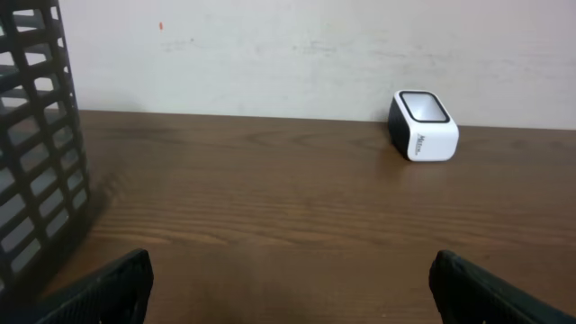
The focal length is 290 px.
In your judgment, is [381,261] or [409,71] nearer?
[381,261]

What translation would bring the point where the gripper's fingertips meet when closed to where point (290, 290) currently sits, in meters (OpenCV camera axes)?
(0.001, 0.088, 0.184)

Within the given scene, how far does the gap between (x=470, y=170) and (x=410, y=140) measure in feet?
0.371

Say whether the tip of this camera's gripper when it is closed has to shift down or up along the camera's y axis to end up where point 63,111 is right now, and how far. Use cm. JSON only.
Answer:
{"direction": "up", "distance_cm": 7.9}

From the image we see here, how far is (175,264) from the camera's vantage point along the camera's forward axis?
0.298 m

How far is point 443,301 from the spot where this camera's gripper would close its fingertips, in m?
0.049

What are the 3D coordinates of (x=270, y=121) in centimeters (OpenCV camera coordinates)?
(-4.1, -8.7, 60.9)

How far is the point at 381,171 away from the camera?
0.465 meters

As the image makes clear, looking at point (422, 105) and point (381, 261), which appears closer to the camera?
point (381, 261)

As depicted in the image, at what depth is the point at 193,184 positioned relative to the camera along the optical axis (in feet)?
1.350

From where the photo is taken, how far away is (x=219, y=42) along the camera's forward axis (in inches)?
21.45

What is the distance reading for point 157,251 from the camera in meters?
0.309

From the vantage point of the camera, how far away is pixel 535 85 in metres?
0.605

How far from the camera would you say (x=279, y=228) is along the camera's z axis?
348mm

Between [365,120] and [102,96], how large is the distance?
55.0 centimetres

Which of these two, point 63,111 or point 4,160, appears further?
point 63,111

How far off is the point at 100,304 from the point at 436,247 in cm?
34.4

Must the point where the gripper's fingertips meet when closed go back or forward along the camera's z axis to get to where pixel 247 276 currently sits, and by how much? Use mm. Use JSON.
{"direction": "forward", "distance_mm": 194}

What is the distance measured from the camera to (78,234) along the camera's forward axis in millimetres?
322

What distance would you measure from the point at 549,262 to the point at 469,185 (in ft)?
0.469

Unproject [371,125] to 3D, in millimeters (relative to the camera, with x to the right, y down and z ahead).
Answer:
(170, -78, 613)

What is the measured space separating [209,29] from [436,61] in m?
0.442

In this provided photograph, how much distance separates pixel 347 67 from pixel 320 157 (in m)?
0.208

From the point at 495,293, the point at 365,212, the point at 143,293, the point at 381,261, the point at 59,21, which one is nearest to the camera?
the point at 495,293

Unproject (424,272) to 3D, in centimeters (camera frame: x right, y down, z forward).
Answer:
(14.1, 11.5, 30.4)

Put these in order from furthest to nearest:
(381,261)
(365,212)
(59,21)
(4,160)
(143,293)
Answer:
(365,212)
(381,261)
(59,21)
(4,160)
(143,293)

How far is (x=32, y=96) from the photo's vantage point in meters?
0.225
